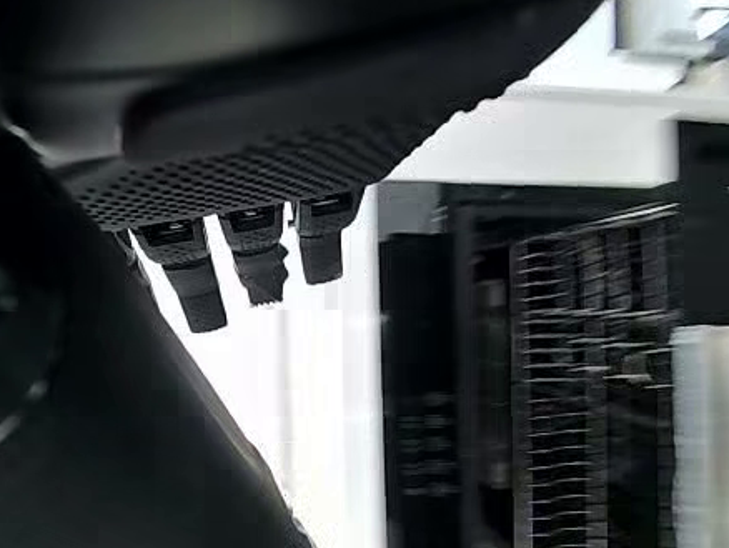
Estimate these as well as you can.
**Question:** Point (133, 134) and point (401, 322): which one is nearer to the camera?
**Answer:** point (133, 134)

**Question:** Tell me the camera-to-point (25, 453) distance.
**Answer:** about 4.8 cm

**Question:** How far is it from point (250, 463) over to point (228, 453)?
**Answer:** about 0.6 cm

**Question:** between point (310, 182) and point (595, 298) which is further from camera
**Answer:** point (595, 298)

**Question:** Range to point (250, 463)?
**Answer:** about 7.1 cm

